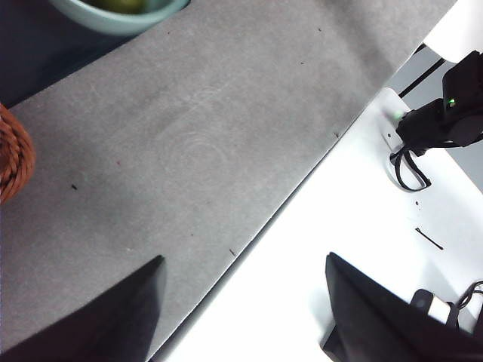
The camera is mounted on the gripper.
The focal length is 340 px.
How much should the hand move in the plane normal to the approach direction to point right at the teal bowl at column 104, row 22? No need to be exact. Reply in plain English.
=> Aligning the claw with the teal bowl at column 104, row 22 in gripper coordinates takes 11 cm to the left and 9 cm up.
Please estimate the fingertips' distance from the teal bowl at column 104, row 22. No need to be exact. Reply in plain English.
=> Measured from the fingertips, the teal bowl at column 104, row 22 is 25 cm away.
